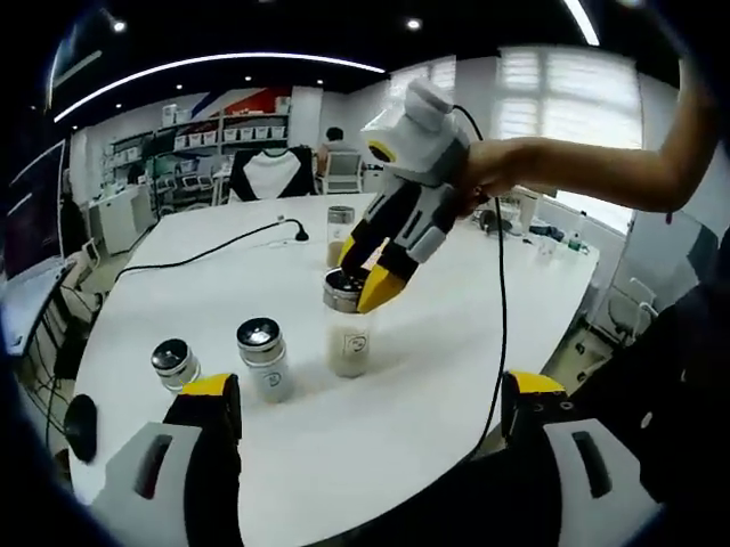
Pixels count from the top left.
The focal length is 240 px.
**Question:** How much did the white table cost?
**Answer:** Can't tell from the photo.

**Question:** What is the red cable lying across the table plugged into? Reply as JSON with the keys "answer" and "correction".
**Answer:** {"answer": null, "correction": "There is no red cable on the table; the cables there are black."}

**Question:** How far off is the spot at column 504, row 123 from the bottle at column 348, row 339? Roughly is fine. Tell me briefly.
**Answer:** 111 inches or so.

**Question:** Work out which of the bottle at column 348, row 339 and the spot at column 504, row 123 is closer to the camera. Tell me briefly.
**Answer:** Looks like the bottle at column 348, row 339.

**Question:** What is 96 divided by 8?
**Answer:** It is 12.

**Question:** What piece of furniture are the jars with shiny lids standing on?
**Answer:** A white table.

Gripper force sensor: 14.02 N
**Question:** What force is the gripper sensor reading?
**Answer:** The gripper force sensor reads 14.02 N.

